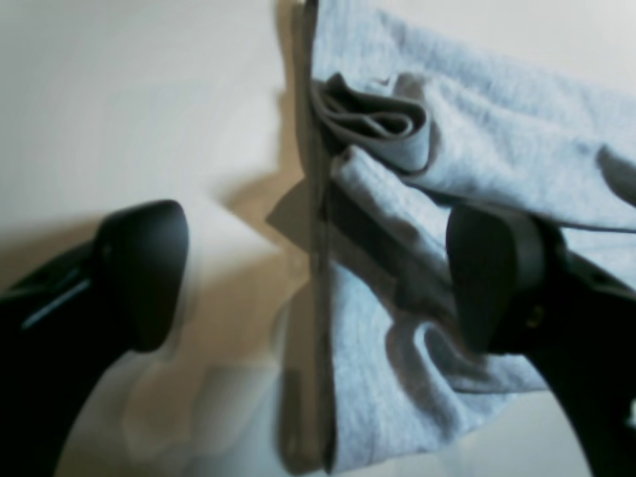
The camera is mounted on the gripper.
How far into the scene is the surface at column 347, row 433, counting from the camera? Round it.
About 5 in
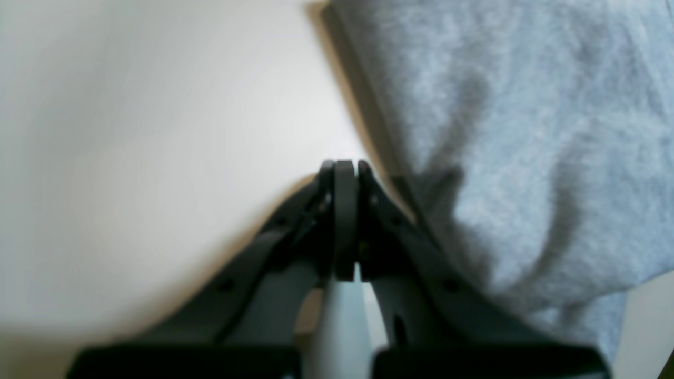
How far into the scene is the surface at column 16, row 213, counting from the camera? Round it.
About 3 in
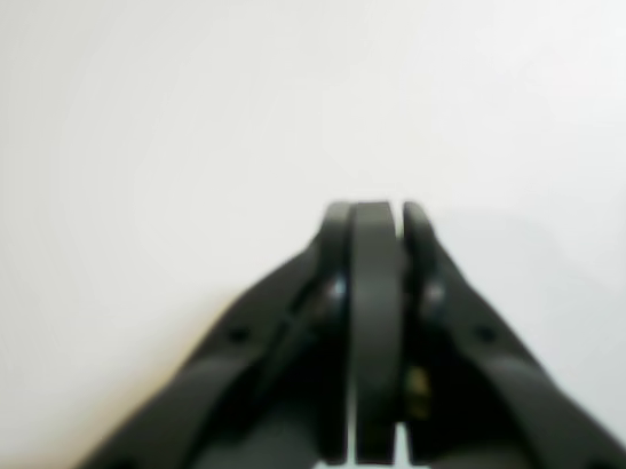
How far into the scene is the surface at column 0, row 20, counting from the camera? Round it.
About 7 in
